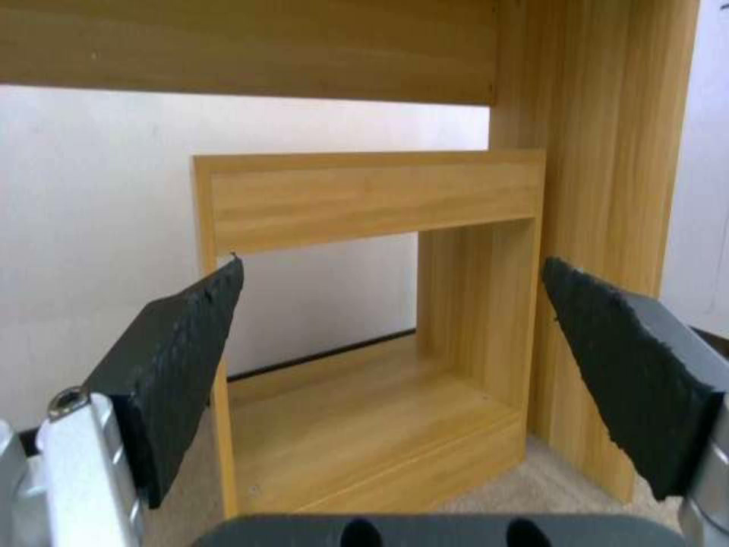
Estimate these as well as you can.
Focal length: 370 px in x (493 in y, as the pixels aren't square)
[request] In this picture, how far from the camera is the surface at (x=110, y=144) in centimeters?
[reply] 76.9
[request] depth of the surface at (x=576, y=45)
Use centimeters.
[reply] 60.8
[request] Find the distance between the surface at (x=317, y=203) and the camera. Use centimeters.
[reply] 49.1
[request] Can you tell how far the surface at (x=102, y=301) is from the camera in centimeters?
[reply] 81.0
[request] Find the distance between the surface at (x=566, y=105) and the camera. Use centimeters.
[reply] 63.4
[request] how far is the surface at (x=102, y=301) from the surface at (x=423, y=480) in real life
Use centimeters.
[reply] 73.9
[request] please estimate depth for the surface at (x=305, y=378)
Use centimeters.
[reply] 85.1
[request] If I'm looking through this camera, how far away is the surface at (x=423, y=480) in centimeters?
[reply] 64.3
